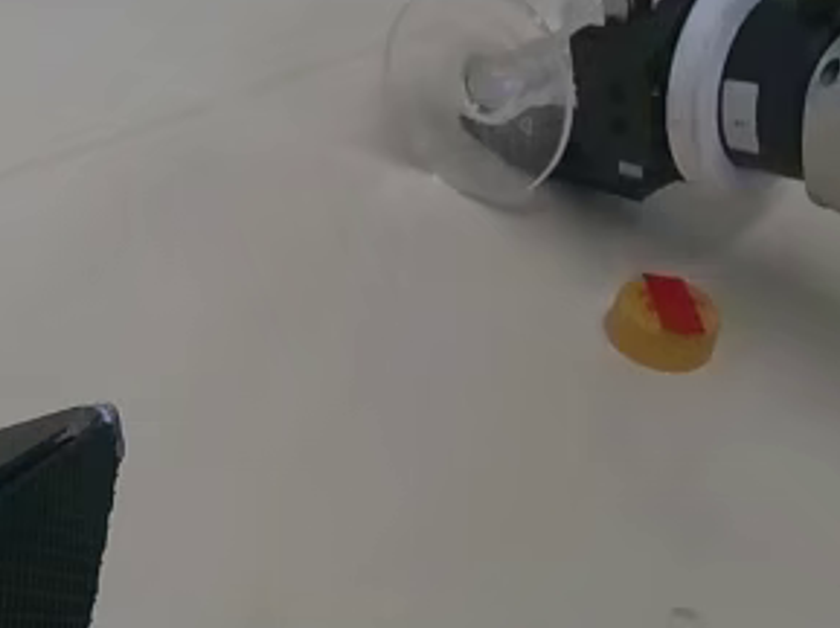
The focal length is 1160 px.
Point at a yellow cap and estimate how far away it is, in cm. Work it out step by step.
Position in the image: (664, 327)
Edges: (615, 299), (714, 349)
Size in the image = √((714 - 615)² + (349 - 299)²) = 111 px
Actual size ≈ 3.1 cm
Depth = focal length × actual size / size in the image = 1160 × 3.1 / 111 = 32.4 cm
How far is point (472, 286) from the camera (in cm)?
35.2
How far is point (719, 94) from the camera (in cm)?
32.0
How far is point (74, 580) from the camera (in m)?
0.090
